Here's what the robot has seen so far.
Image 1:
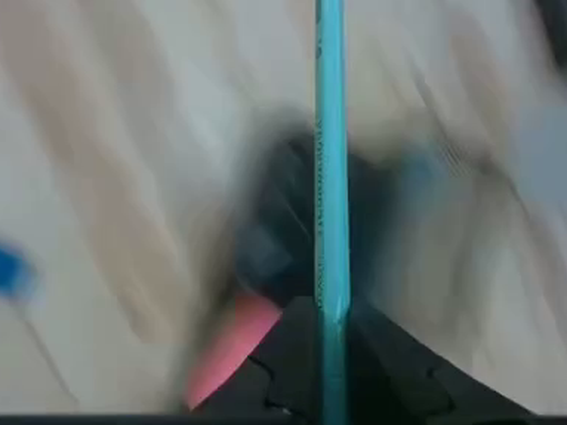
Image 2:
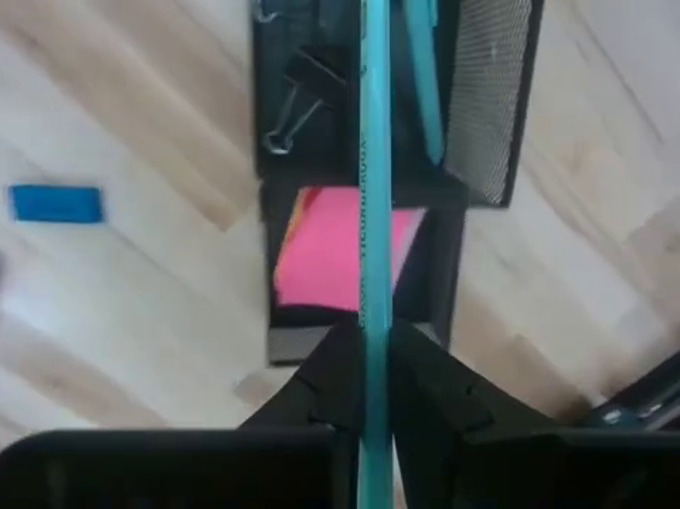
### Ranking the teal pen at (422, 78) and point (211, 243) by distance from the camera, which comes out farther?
Point (211, 243)

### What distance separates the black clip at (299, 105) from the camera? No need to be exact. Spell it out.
Twenty-six centimetres

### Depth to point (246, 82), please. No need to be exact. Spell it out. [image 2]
Twenty-five centimetres

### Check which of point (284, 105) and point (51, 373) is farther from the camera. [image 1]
Point (284, 105)

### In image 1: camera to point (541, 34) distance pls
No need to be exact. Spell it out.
Forty-one centimetres

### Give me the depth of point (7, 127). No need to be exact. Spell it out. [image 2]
Twenty-five centimetres

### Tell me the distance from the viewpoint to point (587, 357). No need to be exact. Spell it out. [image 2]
Thirty-four centimetres

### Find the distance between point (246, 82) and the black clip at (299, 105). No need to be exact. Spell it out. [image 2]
Three centimetres

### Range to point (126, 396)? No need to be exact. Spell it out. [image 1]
Twenty-seven centimetres

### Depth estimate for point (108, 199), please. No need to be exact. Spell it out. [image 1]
Twenty-seven centimetres

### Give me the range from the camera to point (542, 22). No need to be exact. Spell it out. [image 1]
Forty-one centimetres

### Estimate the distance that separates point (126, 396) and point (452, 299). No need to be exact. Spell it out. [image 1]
Twenty-four centimetres

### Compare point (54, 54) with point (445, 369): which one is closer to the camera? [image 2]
Point (445, 369)

